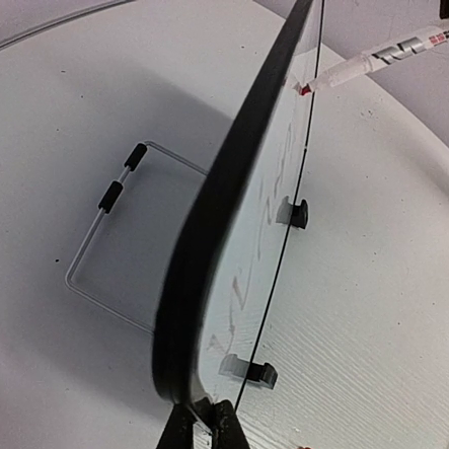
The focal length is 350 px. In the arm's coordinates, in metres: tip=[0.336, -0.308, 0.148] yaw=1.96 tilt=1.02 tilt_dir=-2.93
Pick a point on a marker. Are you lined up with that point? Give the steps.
Marker: pixel (373, 60)
Spot straight below the gripper: (148, 417)
Gap right in the image ≈ 0.058 m
Gap up in the image ≈ 0.124 m
Image right, in the arm's axes = (cos(yaw), sin(yaw)) = (cos(1.96), sin(1.96)) = (-0.379, 0.925)
Image up, in the arm's axes = (-sin(yaw), cos(yaw)) = (-0.925, -0.379)
Move = gap right × image right + gap up × image up = 0.058 × (-0.379, 0.925) + 0.124 × (-0.925, -0.379) = (-0.137, 0.007) m
New position = tip + move = (0.336, -0.308) + (-0.137, 0.007) = (0.199, -0.301) m
Distance to move = √((-0.137)² + 0.007²) = 0.137 m
Lined up (within 0.02 m)? 0.137 ≥ 0.02, so no
